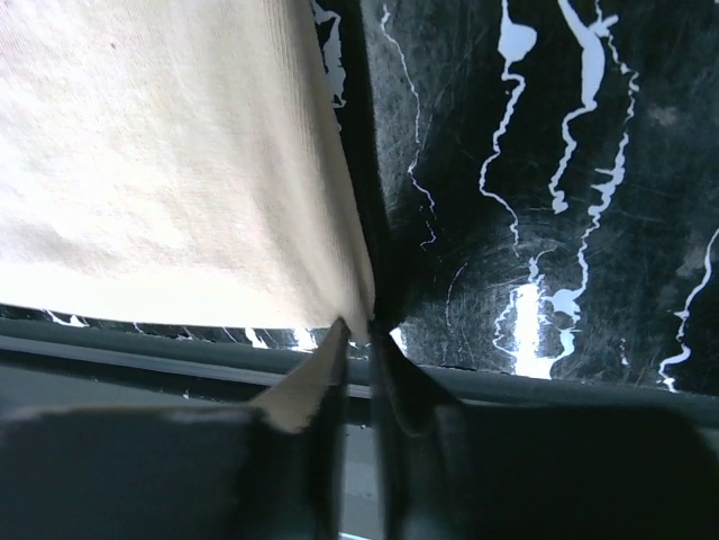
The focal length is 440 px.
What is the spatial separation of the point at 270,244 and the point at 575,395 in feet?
0.36

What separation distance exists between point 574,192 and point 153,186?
111 millimetres

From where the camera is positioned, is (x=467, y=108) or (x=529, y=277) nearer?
(x=467, y=108)

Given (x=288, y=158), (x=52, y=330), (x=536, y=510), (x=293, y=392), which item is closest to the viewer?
(x=536, y=510)

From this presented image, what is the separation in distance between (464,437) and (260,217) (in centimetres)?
9.7

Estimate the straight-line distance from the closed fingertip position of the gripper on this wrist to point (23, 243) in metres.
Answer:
0.12

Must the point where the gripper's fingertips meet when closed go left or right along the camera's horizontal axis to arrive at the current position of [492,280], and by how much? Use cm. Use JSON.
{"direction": "right", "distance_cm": 3.8}

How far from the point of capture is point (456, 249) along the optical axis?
0.399 feet

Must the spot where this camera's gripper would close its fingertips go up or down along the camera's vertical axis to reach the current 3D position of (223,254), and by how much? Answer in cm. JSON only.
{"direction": "up", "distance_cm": 2.5}

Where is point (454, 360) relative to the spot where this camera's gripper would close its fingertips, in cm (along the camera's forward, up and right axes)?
(0.1, -1.0, 3.3)

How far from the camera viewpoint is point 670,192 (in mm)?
96

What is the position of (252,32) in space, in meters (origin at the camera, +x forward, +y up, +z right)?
(0.092, 0.051, -0.024)

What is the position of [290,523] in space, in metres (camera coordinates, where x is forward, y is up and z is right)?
(0.059, -0.033, -0.010)

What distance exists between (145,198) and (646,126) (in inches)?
5.00

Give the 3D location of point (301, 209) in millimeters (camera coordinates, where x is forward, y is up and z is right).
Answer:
(116, 17, -16)

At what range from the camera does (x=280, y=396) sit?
0.09 m

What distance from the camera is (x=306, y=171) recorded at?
0.11 m

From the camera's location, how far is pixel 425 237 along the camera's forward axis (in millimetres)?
122

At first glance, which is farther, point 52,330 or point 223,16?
point 52,330

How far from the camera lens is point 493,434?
3.3 centimetres

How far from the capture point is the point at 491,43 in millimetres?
88

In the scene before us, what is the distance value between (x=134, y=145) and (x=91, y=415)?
0.10m

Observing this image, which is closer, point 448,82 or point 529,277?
point 448,82

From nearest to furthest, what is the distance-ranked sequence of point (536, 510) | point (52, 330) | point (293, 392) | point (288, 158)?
1. point (536, 510)
2. point (293, 392)
3. point (288, 158)
4. point (52, 330)

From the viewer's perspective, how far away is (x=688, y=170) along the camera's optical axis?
92 millimetres

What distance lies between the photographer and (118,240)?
0.453ft

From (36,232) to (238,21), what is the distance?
0.11m
